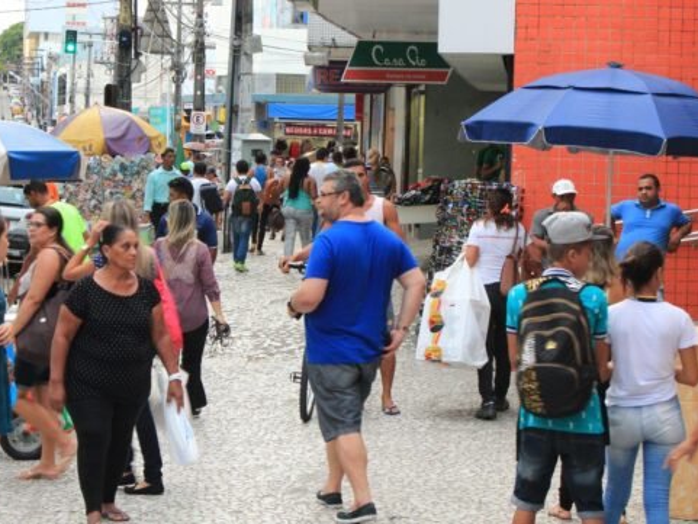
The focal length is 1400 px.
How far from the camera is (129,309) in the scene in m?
6.81

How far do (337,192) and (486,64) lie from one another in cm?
939

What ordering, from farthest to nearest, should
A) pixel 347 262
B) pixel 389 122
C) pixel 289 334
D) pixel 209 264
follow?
pixel 389 122 → pixel 289 334 → pixel 209 264 → pixel 347 262

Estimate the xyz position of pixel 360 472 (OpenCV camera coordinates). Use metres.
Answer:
(0.06, 1.10, 7.32)

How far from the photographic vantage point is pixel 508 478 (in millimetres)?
8735

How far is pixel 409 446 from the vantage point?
9.59m

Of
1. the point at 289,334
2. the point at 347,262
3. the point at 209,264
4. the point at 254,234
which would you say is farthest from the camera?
the point at 254,234

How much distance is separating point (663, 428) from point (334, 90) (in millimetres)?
25265

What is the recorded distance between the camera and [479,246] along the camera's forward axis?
10180 mm

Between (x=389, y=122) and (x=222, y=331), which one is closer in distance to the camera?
(x=222, y=331)

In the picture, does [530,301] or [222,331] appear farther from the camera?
[222,331]

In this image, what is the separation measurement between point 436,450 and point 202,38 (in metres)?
30.9

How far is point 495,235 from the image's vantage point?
1018 cm

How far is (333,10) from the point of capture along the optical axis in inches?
789

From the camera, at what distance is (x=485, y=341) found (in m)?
9.92

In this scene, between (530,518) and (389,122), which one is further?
(389,122)

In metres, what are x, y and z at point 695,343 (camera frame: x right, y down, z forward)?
(1.53, 0.36, 6.19)

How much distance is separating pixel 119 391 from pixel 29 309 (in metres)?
1.31

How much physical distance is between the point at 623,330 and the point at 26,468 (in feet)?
14.2

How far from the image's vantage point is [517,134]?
8.93 metres

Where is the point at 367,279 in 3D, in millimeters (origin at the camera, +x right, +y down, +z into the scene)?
(99, 91, 7338)

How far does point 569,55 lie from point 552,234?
7.97 m

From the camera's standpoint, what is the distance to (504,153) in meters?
17.4
